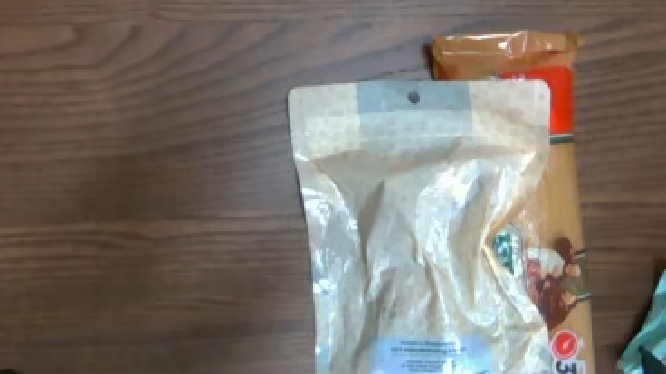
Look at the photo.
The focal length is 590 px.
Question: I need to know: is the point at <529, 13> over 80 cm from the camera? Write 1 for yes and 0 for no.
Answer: 0

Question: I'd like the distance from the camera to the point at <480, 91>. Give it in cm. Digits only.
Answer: 33

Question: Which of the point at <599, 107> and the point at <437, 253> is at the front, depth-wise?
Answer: point at <437, 253>

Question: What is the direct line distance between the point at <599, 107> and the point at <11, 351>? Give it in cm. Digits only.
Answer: 42

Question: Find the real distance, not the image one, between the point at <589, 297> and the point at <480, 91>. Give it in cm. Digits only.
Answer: 16

